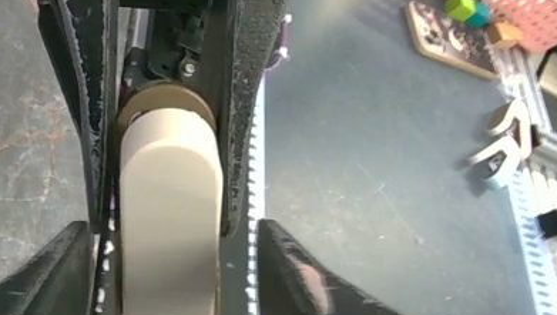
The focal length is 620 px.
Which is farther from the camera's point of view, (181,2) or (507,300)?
(507,300)

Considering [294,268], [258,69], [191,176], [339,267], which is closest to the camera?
[294,268]

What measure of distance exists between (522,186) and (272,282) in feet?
2.309

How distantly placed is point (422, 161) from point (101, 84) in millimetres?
545

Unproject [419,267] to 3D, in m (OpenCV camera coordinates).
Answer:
(0.123, 0.099, 0.581)

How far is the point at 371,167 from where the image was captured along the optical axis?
600 mm

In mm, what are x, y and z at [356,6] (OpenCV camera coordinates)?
(85, -169, 712)

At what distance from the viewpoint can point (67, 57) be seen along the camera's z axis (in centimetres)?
16.4

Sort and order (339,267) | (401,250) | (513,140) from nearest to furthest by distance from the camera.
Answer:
1. (339,267)
2. (401,250)
3. (513,140)

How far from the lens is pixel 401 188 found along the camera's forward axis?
61.4 centimetres

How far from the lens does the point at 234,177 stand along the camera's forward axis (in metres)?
0.160

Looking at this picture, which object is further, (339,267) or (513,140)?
(513,140)

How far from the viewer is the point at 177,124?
129mm

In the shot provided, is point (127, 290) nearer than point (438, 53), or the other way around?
point (127, 290)

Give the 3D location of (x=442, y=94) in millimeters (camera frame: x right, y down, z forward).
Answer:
(182, -72, 739)

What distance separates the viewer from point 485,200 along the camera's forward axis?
69.7 cm

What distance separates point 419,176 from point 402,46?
172 millimetres

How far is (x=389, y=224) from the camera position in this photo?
58.1 centimetres

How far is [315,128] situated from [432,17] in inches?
11.71

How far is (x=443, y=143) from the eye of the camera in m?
0.697

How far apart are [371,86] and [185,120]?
1.777ft

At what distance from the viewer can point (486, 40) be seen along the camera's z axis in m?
0.849

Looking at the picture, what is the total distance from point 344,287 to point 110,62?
0.260ft
